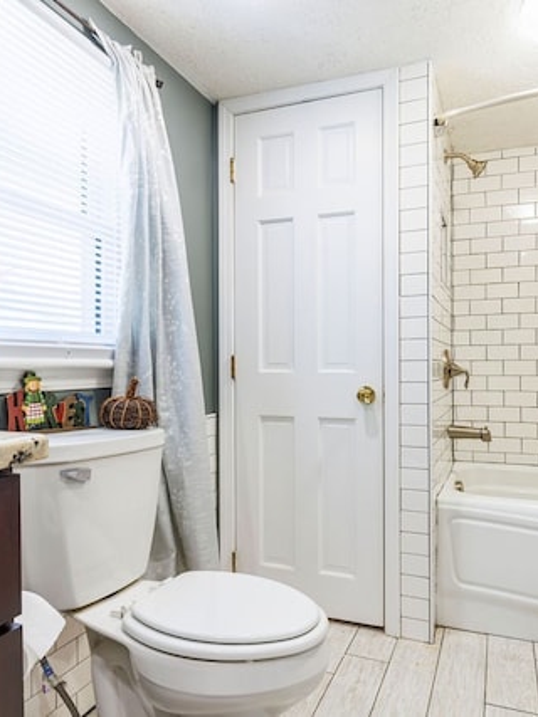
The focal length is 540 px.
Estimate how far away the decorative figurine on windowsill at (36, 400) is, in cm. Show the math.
Edges: (30, 371), (38, 430)
Physical size ≈ 15.4 cm
Apparent size = sqrt((38 - 30)^2 + (430 - 371)^2) = 60 px
Distance = focal length * physical size / apparent size = 540 * 15.4 / 60 = 138.6 cm
